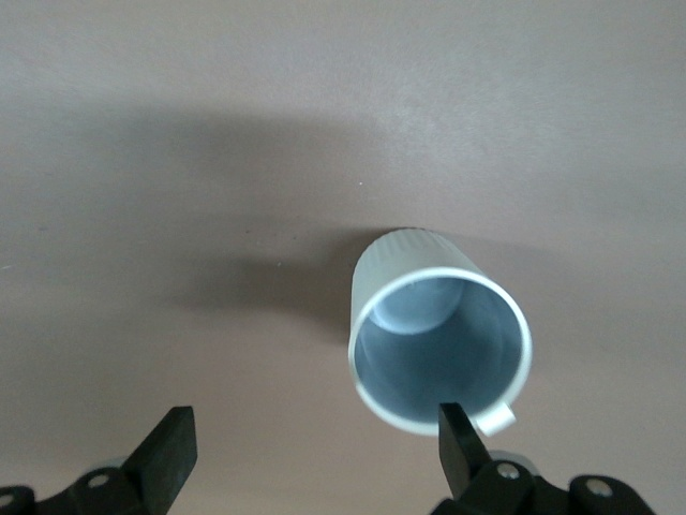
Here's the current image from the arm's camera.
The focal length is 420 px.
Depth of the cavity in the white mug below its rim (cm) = 9.2 cm
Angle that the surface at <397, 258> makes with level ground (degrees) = 88°
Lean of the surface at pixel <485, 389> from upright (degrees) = 4°
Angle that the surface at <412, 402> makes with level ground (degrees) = 87°
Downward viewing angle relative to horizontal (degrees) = 73°
